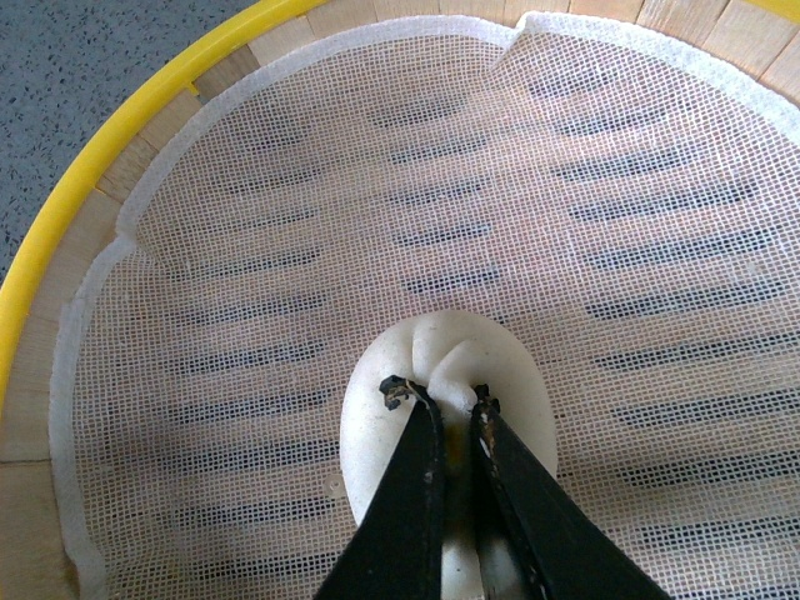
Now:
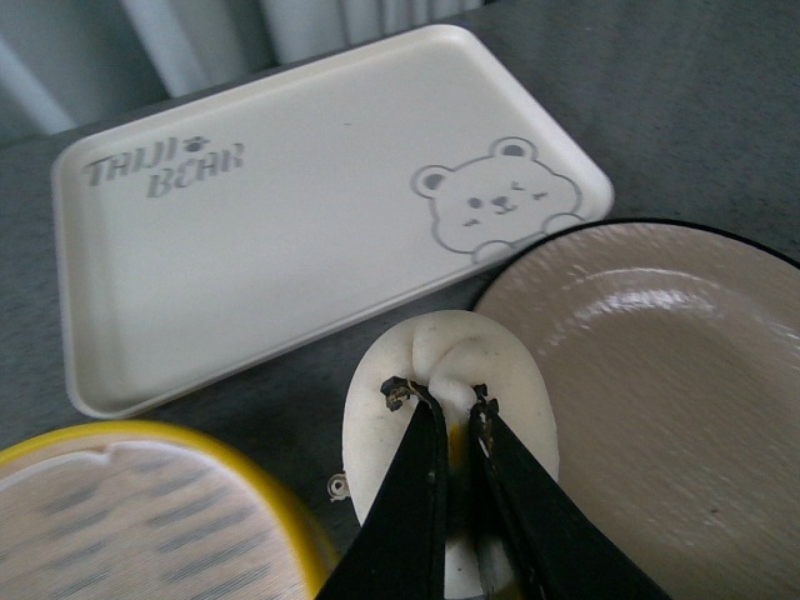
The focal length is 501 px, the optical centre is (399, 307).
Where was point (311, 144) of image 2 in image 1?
out of view
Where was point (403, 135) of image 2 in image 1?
out of view
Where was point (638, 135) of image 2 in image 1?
out of view
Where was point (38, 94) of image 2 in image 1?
out of view
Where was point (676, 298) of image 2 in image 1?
out of view
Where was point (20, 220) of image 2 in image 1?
out of view
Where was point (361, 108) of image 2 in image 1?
out of view
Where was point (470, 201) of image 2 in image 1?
out of view
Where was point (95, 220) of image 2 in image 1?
out of view
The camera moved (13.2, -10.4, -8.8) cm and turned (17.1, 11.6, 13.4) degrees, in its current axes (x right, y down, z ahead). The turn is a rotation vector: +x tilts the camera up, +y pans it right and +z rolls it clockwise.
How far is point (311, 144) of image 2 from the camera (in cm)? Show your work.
Match in image 1: out of view, so can't triangulate
Estimated depth ≈ 42.5 cm
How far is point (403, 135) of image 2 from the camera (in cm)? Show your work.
Match in image 1: out of view, so can't triangulate
Estimated depth ≈ 41.9 cm
